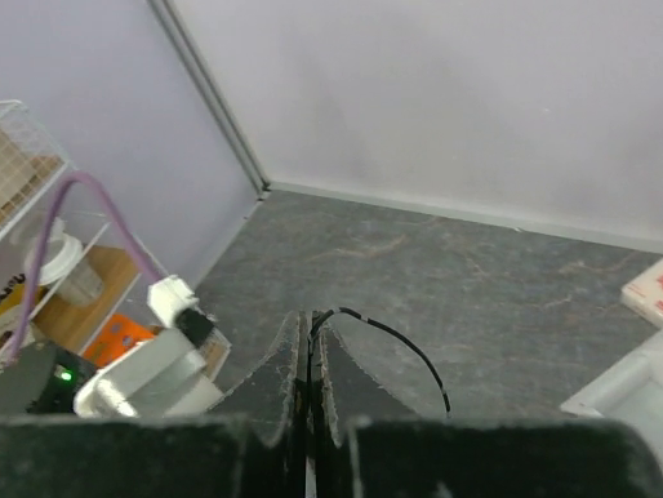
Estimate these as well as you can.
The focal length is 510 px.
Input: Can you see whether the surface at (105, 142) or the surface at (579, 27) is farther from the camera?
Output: the surface at (105, 142)
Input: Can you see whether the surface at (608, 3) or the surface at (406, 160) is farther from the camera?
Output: the surface at (406, 160)
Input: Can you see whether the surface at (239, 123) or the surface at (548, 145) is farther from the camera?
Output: the surface at (239, 123)
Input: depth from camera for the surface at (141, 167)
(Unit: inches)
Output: 34.9 in
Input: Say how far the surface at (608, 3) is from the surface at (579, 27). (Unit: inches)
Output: 1.4 in
